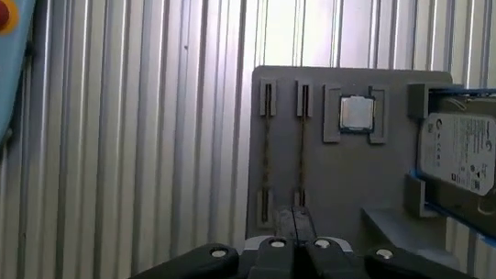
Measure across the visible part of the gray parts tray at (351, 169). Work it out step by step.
Physical size ≈ 16.9 cm
Edges: (250, 155), (414, 161)
Size in pixels = √((414 - 250)² + (161 - 155)²) = 164 px
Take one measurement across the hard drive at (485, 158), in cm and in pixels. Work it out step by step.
Physical size ≈ 10.1 cm
Edges: (484, 234), (486, 97)
Size in pixels = √((486 - 484)² + (234 - 97)²) = 137 px
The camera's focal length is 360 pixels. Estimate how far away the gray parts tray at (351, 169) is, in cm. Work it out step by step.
Depth = focal length × physical size / size in pixels = 360 × 16.9 / 164 = 37.1 cm
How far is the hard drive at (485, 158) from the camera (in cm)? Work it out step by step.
Depth = focal length × physical size / size in pixels = 360 × 10.1 / 137 = 26.5 cm
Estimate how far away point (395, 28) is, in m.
0.376
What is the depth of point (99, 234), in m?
0.377
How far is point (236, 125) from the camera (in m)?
0.378
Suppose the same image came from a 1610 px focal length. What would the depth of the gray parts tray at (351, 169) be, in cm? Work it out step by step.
Depth = focal length × physical size / size in pixels = 1610 × 16.9 / 164 = 165.9 cm
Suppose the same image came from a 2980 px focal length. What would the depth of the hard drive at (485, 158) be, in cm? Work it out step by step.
Depth = focal length × physical size / size in pixels = 2980 × 10.1 / 137 = 219.7 cm
